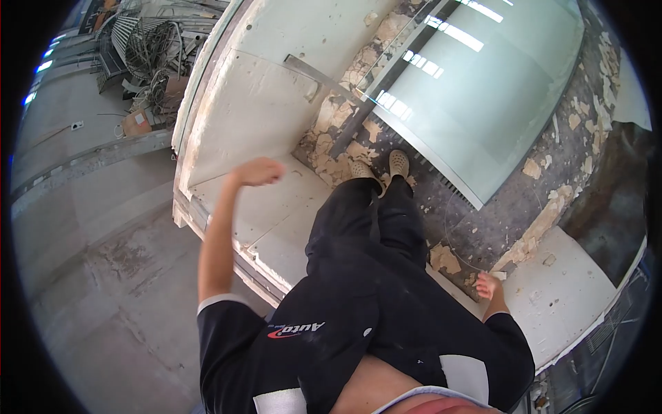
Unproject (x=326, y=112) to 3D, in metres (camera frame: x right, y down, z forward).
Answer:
(-0.071, -0.593, 1.326)

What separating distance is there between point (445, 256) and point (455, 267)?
0.15 meters

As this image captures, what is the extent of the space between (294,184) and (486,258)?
1530mm

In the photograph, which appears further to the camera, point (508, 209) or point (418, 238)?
point (508, 209)

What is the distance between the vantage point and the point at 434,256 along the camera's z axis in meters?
1.41

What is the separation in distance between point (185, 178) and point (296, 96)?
659 millimetres

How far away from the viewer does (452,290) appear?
1.32 meters

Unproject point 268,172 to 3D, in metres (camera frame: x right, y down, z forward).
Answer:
(-0.155, -0.066, 0.459)

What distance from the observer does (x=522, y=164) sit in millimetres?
1023

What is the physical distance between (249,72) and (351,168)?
0.92 metres

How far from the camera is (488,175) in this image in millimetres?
1476

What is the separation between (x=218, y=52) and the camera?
1.563 ft

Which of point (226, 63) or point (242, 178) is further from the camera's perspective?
point (226, 63)

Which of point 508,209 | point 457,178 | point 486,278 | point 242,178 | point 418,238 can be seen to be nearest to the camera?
point 242,178

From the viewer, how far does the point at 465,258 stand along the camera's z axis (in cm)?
137.5

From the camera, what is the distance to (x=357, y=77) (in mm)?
1195

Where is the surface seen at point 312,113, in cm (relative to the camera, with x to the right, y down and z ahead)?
(-15.8, -57.7, 130.6)

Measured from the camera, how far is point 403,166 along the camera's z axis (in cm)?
126.0

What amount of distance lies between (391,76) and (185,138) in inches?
39.13

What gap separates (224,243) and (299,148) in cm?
119.9

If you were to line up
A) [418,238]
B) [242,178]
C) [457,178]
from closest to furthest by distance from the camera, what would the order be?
[242,178] < [418,238] < [457,178]

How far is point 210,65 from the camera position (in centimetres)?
50.0

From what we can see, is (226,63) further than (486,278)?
No
